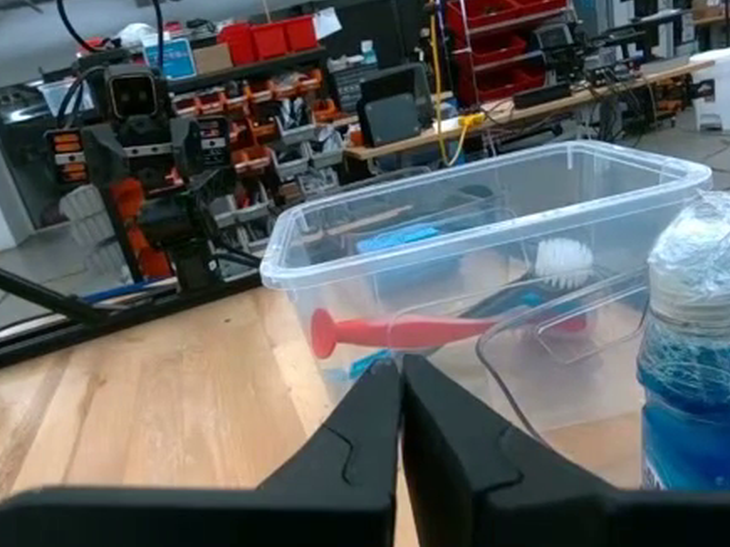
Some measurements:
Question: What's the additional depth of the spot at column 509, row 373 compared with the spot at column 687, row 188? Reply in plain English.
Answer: The spot at column 509, row 373 is 0.06 m farther back.

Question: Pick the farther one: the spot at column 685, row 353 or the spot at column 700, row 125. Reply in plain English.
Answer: The spot at column 700, row 125 lies farther out.

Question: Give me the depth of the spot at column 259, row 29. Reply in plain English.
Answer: I'd say 2.19 m.

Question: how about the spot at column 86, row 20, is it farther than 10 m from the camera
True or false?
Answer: False

